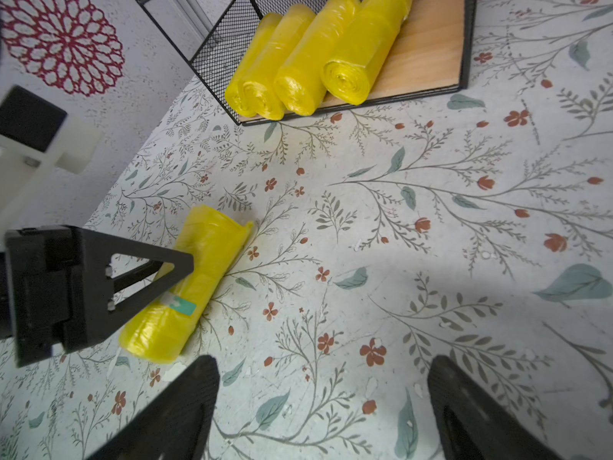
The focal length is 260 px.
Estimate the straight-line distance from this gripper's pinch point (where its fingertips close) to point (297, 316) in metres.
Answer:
0.117

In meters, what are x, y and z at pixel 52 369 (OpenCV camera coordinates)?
(-0.313, 0.161, 0.342)

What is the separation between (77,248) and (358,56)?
0.258m

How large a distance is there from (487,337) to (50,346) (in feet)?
0.832

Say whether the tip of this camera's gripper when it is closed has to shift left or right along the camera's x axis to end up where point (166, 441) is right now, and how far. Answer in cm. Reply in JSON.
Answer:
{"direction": "left", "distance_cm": 4.3}

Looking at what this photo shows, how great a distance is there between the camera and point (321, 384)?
0.590ft

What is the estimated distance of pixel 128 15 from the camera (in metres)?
0.550

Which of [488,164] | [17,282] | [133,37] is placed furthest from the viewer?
[133,37]

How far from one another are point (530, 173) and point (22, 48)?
0.739 metres

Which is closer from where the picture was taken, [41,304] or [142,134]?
[41,304]

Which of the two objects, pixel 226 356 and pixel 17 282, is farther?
pixel 226 356

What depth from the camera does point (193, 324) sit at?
24.2 centimetres

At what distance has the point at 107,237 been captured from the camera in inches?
6.72

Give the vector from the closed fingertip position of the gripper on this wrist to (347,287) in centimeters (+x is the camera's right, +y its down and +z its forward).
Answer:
(2.6, -0.7, 10.5)

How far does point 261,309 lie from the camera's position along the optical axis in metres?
0.231

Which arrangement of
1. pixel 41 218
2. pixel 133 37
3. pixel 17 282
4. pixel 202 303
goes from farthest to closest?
pixel 133 37 > pixel 41 218 > pixel 202 303 > pixel 17 282

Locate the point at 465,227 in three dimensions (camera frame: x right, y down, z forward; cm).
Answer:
(11.5, -0.2, 17.7)

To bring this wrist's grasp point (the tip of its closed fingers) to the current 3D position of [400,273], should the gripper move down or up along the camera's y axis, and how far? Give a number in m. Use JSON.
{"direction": "up", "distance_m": 0.019}

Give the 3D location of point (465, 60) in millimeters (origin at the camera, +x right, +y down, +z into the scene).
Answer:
(144, -142, 220)

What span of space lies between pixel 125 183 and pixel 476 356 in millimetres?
584

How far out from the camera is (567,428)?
11.7 cm

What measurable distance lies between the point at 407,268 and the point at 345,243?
0.055 meters

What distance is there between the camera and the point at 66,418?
290 millimetres

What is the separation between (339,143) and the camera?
27.6 centimetres

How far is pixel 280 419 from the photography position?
183 mm

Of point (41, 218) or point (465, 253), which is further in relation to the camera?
point (41, 218)

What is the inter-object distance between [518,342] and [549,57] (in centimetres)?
22.2
